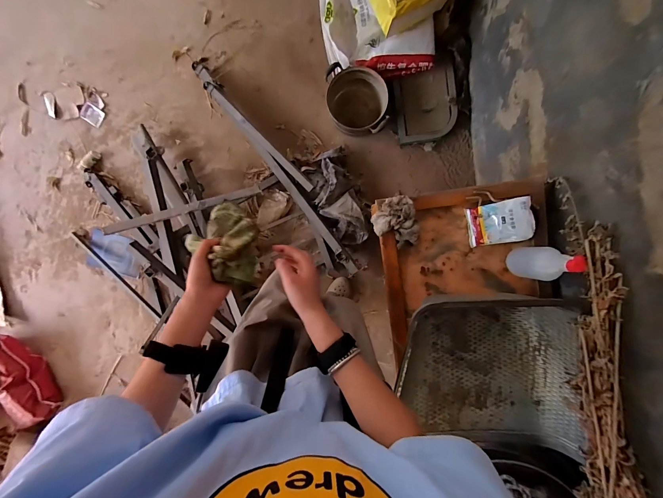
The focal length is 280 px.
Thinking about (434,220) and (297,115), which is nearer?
(434,220)

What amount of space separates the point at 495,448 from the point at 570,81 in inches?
42.14

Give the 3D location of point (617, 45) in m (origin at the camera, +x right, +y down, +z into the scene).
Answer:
(0.628, -0.446, 0.616)

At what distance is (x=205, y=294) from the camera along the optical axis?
1.392 ft

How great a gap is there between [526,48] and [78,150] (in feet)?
6.202

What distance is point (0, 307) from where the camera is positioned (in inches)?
53.44

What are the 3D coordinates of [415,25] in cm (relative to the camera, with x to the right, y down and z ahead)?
(33.7, -89.8, 112.5)

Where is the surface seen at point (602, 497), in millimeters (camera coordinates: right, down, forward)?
(593, 544, 613)

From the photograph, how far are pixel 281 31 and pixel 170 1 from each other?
56.8cm

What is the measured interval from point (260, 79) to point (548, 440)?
1.728 m

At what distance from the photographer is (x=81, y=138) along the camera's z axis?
1.336 metres

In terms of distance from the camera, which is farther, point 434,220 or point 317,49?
point 317,49

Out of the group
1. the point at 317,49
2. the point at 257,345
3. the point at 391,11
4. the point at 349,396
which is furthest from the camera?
the point at 317,49

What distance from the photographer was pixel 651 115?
1.854 feet

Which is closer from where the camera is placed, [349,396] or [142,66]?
[349,396]

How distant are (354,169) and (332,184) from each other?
0.573 ft

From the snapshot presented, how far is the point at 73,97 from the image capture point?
4.335ft

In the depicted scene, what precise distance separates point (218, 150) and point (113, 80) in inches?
23.73

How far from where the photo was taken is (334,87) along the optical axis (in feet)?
4.001

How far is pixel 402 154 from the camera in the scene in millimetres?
1283

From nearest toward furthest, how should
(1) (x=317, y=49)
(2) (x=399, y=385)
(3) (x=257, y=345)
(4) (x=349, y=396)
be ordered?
(4) (x=349, y=396) → (3) (x=257, y=345) → (2) (x=399, y=385) → (1) (x=317, y=49)

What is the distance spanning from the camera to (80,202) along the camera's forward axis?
1.344 metres

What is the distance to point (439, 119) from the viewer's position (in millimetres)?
1247
